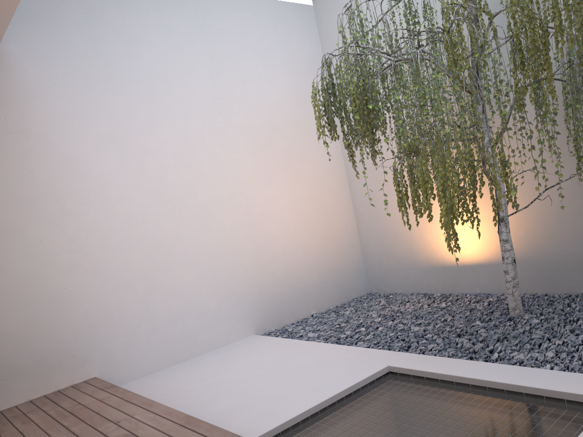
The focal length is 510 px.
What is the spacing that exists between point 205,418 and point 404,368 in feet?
3.91

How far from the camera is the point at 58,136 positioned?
442 cm

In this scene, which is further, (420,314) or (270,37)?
(270,37)

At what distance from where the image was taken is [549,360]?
8.42 feet

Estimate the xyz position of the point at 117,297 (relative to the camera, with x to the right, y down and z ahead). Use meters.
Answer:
(-1.31, 0.64, 4.50)

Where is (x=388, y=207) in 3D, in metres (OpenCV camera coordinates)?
(1.00, -0.13, 5.34)

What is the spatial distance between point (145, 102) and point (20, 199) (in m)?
1.19

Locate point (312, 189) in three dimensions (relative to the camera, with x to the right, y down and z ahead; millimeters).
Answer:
(222, -310, 5569)

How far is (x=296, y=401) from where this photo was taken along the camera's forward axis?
2.99 metres

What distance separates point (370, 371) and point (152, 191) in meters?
2.54

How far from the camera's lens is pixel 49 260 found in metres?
4.30

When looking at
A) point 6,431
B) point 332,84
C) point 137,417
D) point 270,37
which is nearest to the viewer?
point 137,417

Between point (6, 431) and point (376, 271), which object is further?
point (376, 271)

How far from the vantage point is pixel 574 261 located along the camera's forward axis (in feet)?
11.9

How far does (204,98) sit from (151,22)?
0.70 metres

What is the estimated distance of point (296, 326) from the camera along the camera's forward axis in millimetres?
5064

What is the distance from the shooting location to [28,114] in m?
4.34

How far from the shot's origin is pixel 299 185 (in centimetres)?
548

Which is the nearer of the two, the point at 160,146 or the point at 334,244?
the point at 160,146

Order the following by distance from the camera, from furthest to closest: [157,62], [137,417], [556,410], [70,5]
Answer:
1. [157,62]
2. [70,5]
3. [137,417]
4. [556,410]

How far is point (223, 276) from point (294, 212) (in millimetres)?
981

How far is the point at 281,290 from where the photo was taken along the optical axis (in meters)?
5.26

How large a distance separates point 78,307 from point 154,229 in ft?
2.63
